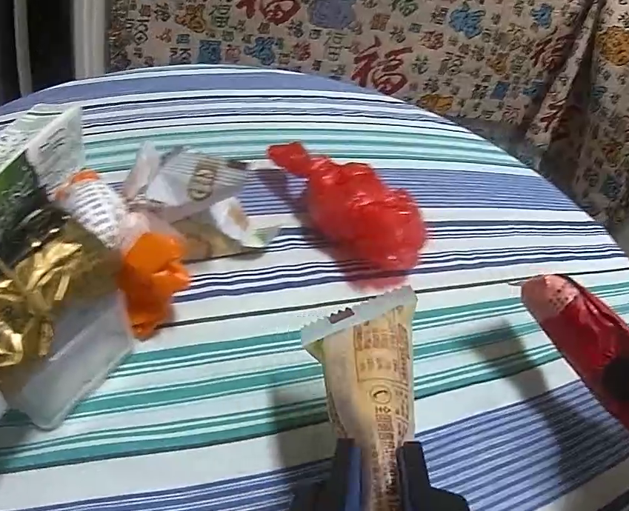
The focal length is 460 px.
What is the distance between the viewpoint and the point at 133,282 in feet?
0.55

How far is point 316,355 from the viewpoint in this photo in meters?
0.14

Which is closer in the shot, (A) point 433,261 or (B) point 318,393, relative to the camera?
(B) point 318,393

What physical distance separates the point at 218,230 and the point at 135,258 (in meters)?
0.06

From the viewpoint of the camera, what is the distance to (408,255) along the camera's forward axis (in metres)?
0.22

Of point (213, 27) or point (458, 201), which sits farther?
point (213, 27)

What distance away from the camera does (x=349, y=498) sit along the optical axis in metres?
0.09

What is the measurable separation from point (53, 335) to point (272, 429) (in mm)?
89

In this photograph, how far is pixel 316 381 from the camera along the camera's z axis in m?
0.18

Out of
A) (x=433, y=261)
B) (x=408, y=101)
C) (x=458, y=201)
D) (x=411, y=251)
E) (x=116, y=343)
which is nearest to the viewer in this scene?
(x=116, y=343)

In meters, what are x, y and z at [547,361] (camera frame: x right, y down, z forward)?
(0.122, 0.054, 0.210)

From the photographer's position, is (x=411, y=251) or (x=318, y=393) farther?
(x=411, y=251)

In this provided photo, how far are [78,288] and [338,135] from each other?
0.856 ft

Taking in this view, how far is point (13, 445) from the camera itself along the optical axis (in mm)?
138

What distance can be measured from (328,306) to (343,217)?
0.155ft

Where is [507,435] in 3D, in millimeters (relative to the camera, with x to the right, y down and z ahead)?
(84, 78, 173)

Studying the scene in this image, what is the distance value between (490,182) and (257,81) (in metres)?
0.24

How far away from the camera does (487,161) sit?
38.0 centimetres

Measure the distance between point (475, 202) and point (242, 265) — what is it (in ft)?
0.60

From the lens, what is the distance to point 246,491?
0.14m

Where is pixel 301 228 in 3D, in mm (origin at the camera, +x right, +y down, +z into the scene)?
(-7, -15, 257)

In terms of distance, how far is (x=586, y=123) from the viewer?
2.661 feet

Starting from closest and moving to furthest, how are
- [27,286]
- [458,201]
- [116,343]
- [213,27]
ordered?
[27,286] < [116,343] < [458,201] < [213,27]
